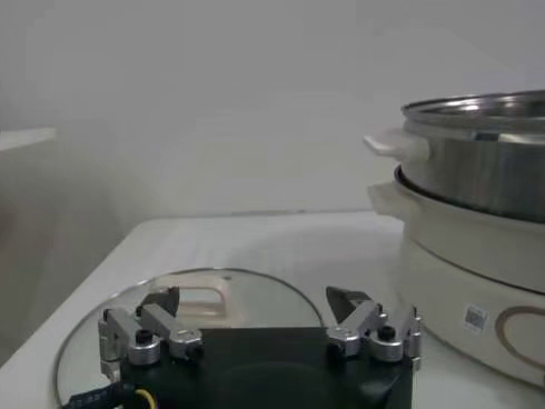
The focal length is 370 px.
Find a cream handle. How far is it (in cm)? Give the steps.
Location: (393, 143)
Edges: (366, 145), (428, 145)
Size in pixels = 428 - 366 = 62 px
Physical size ≈ 5.5 cm
Depth = focal length × physical size / size in pixels = 370 × 5.5 / 62 = 32.8 cm
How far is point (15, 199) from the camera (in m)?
0.798
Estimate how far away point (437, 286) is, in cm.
33.9
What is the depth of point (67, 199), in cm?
78.6
